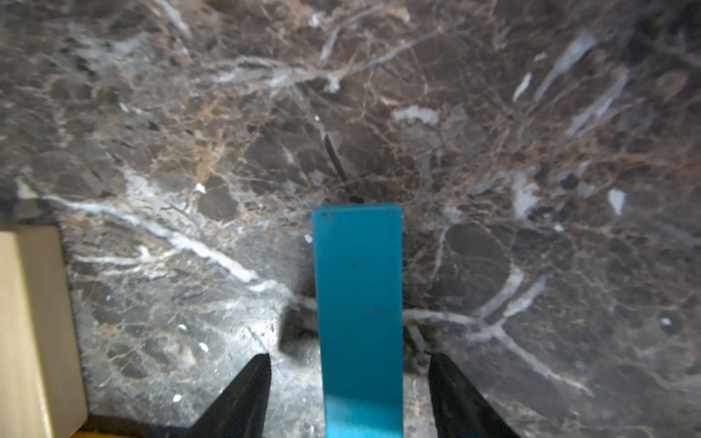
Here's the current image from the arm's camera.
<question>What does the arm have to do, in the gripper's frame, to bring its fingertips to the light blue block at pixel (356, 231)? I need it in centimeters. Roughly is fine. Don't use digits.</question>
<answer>zero centimetres right; five centimetres up; one centimetre forward</answer>
